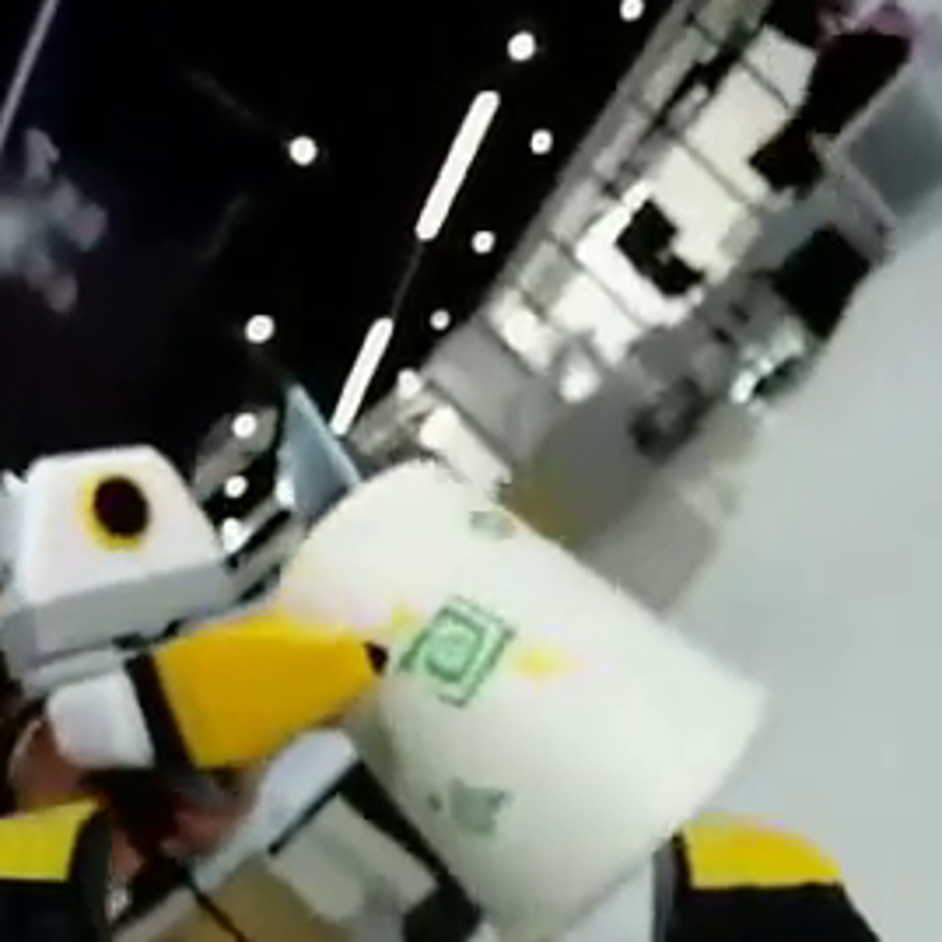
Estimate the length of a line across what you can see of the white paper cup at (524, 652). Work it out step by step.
Physical size: about 5.4 cm
Opposite edges: (387, 780), (600, 583)
Apparent size = sqrt((600 - 387)^2 + (780 - 583)^2) = 290 px
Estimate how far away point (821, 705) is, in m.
0.35
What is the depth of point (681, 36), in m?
4.56
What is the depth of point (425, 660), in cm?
12.4
